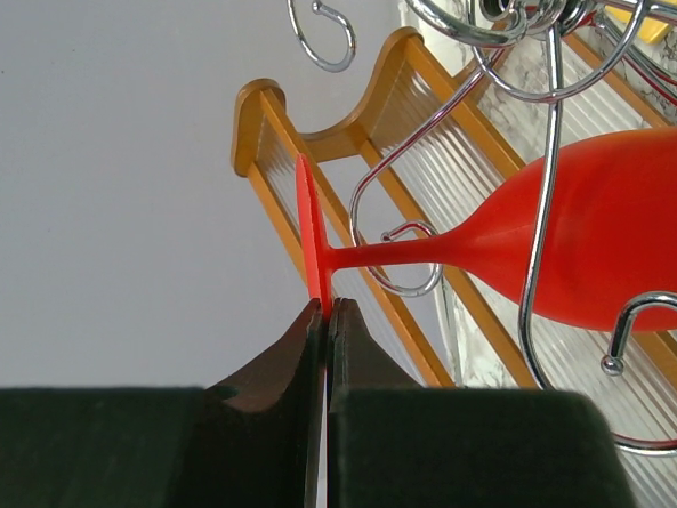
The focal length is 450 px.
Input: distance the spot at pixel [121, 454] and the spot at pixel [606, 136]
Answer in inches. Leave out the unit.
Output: 6.9
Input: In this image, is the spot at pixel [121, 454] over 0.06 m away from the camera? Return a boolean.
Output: false
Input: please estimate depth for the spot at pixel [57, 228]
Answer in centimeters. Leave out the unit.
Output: 45.5
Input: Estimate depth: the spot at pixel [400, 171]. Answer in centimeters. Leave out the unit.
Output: 48.3
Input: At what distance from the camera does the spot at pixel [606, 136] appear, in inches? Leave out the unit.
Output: 6.1
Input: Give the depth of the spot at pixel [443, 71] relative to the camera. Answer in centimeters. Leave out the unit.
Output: 37.5
